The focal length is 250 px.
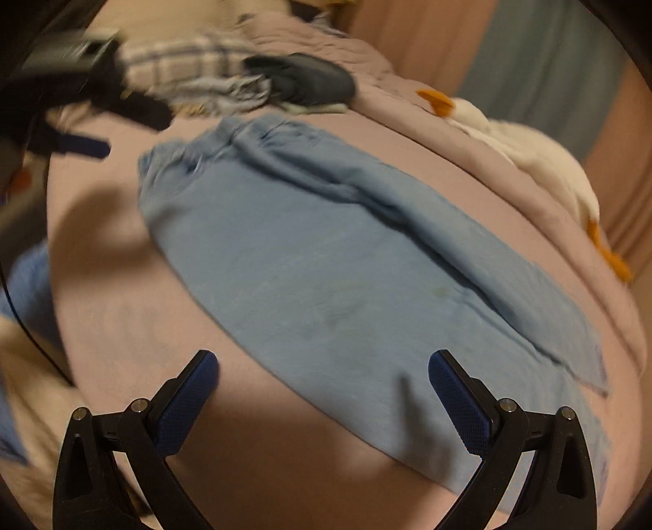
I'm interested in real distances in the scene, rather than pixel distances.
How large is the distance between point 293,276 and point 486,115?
133.0 centimetres

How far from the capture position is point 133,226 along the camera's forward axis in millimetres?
136

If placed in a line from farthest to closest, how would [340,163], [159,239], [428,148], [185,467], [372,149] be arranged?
[428,148], [372,149], [340,163], [159,239], [185,467]

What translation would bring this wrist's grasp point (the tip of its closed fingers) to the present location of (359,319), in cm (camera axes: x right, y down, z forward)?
(1.7, -1.3, 1.2)

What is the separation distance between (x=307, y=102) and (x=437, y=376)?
1.647ft

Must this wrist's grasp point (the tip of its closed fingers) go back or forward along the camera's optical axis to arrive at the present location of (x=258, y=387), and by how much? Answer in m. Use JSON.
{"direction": "back", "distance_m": 0.026}

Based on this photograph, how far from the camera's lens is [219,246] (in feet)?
0.482

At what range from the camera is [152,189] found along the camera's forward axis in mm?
162

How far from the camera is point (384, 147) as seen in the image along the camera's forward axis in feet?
1.197

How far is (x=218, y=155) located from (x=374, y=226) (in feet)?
0.561

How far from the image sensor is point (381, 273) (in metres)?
0.170

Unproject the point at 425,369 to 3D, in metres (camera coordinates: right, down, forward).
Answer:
(0.056, 0.052, 0.130)

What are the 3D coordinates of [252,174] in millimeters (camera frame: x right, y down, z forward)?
(-69, -96, 210)

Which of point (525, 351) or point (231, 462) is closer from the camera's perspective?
point (231, 462)

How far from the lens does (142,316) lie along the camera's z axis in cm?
10.4

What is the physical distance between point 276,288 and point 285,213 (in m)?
0.071

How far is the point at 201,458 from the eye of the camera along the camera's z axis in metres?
0.075

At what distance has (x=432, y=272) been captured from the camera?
0.188m

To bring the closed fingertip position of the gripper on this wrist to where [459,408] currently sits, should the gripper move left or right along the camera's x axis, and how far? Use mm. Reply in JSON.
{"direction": "right", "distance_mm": 48}

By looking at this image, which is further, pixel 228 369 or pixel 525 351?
pixel 525 351

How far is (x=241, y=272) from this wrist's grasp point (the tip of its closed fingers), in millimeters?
66

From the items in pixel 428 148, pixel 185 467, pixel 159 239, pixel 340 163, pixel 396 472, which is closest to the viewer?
pixel 185 467

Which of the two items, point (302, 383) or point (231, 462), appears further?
point (302, 383)

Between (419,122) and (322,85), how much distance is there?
0.761 feet

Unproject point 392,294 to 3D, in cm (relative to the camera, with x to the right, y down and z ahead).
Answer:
(4.2, 1.0, 16.0)

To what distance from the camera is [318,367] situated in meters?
0.117

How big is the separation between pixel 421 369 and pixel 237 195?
182mm
